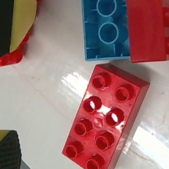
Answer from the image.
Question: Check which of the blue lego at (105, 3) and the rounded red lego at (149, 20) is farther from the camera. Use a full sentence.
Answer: Looking at the blue lego at (105, 3) and the rounded red lego at (149, 20), the one further back is the blue lego.

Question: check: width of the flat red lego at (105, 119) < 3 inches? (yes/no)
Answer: yes

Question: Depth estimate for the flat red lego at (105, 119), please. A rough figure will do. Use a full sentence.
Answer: The camera is separated from the flat red lego at (105, 119) by 7 inches.

